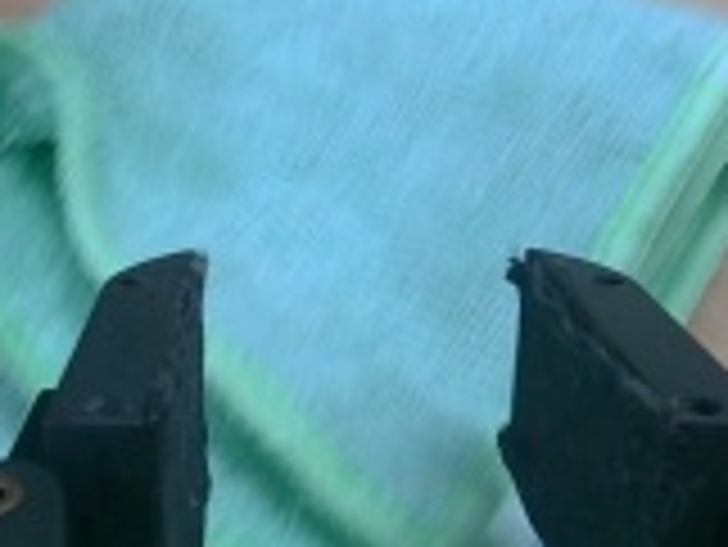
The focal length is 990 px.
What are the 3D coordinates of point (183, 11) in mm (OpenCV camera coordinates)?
(-33, -48, 178)

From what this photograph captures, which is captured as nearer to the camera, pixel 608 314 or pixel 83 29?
pixel 608 314

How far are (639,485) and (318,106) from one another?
0.102 meters

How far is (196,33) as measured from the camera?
0.176 meters

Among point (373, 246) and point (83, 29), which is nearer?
point (373, 246)

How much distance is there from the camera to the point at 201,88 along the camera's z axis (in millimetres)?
171

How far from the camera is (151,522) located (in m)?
0.071

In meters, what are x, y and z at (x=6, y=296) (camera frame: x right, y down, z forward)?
(-0.054, 0.003, 0.145)

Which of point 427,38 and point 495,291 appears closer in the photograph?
point 495,291

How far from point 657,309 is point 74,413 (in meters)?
0.051

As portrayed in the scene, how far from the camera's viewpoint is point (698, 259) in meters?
0.154

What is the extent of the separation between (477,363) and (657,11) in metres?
0.066

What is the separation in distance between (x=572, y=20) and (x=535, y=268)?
6.9cm

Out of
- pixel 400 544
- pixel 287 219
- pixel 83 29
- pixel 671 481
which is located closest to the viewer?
pixel 671 481

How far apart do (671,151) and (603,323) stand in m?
0.055

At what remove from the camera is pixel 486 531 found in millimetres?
107

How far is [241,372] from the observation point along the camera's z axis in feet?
0.394

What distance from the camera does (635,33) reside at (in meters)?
0.150

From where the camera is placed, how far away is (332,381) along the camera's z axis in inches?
4.81

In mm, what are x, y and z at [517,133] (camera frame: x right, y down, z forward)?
(22, -20, 146)

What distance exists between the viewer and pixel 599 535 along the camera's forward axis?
8.2 centimetres

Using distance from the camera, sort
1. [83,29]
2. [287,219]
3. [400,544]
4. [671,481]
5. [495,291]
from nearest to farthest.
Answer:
1. [671,481]
2. [400,544]
3. [495,291]
4. [287,219]
5. [83,29]

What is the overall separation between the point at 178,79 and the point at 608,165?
3.08 inches
